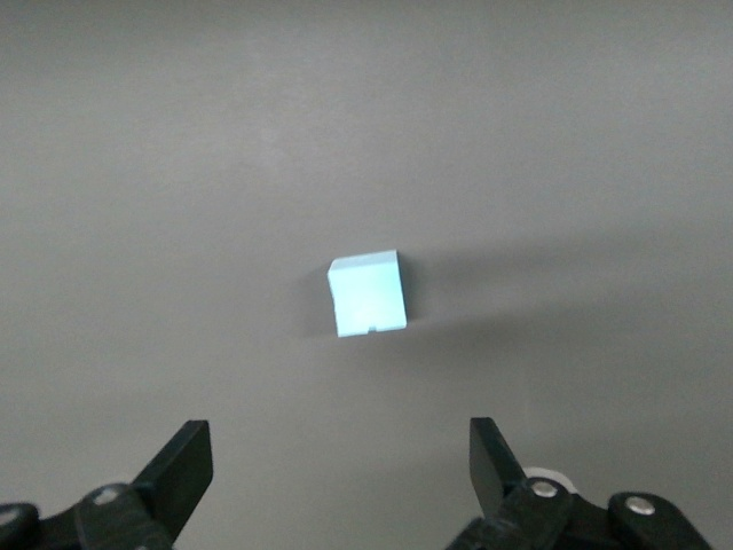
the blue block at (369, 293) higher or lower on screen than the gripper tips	Higher
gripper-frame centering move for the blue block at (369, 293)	Right by 0.4in, then up by 1.3in
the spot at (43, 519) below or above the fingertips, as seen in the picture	Below
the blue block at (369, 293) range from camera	14.6in
